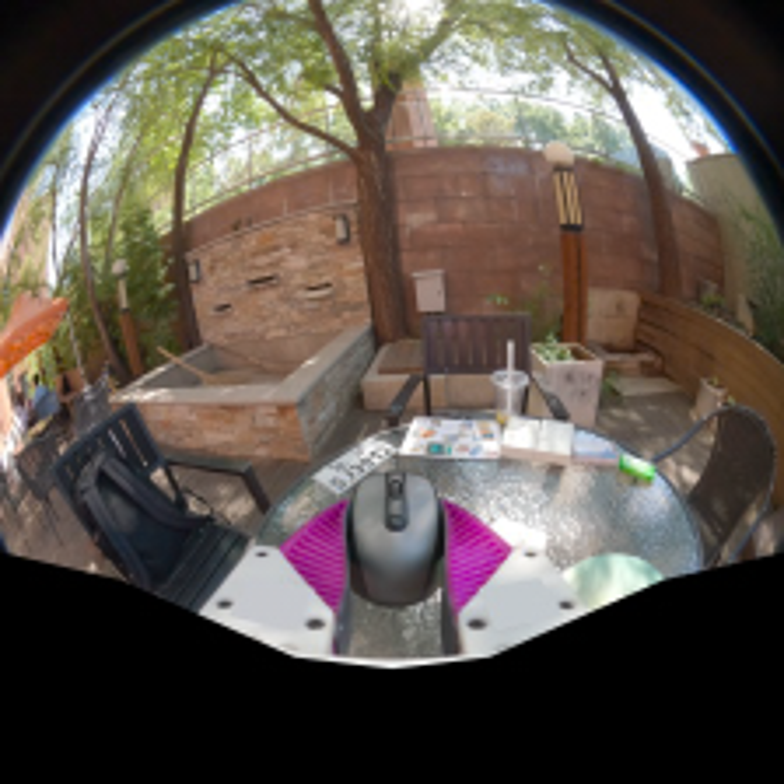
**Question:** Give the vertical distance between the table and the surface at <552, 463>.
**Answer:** Approx. 0 centimetres.

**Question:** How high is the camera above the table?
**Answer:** Approx. 39 centimetres.

